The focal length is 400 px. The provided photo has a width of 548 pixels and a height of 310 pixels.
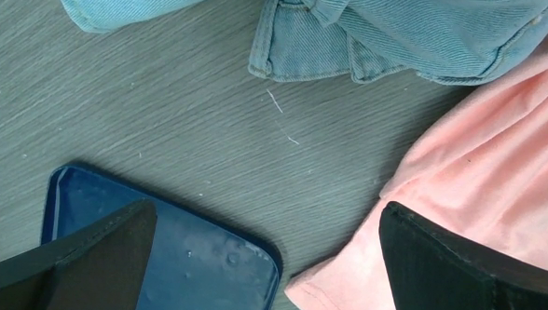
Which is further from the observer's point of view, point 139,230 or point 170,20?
point 170,20

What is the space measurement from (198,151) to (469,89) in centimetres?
16.8

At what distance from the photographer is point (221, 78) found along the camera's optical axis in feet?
0.822

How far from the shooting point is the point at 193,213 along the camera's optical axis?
28.2 centimetres

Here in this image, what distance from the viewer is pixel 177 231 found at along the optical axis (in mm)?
291

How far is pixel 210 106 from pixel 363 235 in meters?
0.125

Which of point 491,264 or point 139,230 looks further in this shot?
point 139,230

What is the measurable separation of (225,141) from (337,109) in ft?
0.248

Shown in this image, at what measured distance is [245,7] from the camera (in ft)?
0.768

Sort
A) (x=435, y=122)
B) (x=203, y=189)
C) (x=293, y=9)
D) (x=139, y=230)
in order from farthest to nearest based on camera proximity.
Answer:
(x=203, y=189) → (x=435, y=122) → (x=293, y=9) → (x=139, y=230)

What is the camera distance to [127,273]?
12.2 cm

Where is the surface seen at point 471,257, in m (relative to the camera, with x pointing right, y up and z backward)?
(0.044, -0.023, -0.090)

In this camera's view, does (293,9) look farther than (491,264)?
Yes

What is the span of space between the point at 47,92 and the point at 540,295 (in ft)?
1.018

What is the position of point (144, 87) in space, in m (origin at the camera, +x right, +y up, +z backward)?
(-0.085, 0.045, -0.266)

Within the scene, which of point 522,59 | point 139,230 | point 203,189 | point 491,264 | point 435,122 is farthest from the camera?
point 203,189

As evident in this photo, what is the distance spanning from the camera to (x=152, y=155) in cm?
28.0

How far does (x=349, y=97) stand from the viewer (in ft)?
0.768

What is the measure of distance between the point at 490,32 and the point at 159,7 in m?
0.147

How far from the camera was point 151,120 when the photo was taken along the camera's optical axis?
0.893 feet

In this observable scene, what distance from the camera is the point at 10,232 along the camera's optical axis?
1.119ft

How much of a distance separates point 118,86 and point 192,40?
0.208 feet

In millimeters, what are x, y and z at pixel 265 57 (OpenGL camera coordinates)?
(-5, 51, -211)
